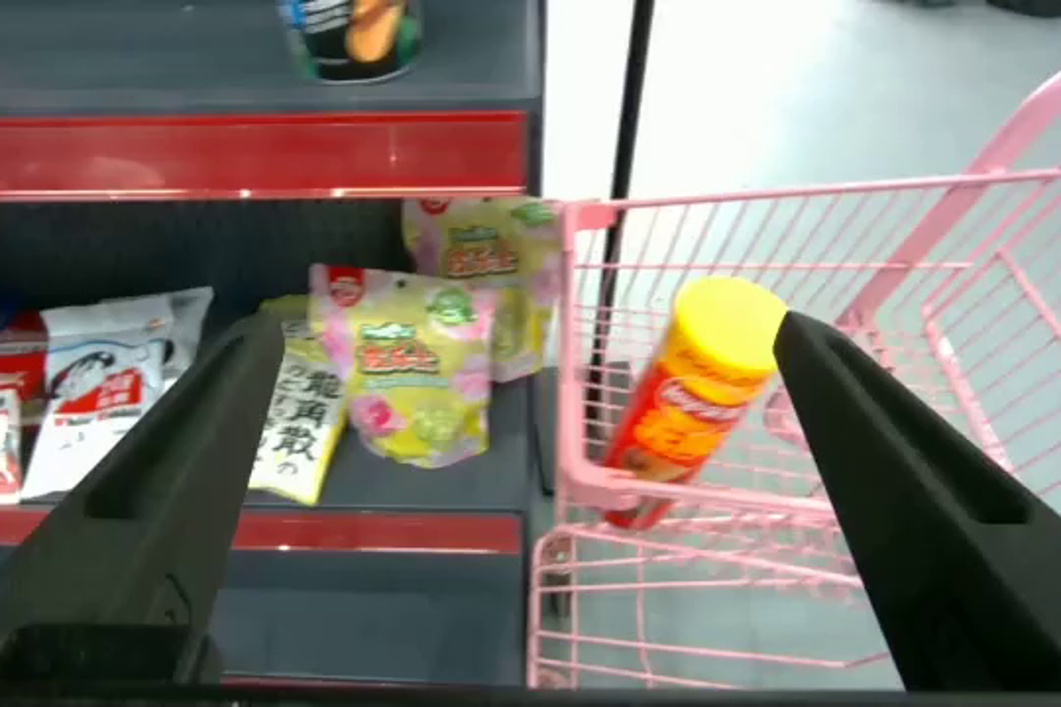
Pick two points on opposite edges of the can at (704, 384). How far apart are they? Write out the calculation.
True span ≈ 5.8 cm
Endpoints: (653, 361), (748, 404)
Apparent span = sqrt((748 - 653)^2 + (404 - 361)^2) = 104 px
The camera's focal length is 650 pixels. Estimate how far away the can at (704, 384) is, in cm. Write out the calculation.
Distance = focal length * true span / apparent span = 650 * 5.8 / 104 = 36.2 cm
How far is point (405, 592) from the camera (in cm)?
95.8
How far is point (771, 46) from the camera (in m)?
2.43
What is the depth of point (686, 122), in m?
2.15
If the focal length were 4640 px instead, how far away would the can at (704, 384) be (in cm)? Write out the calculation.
Distance = focal length * true span / apparent span = 4640 * 5.8 / 104 = 258.8 cm
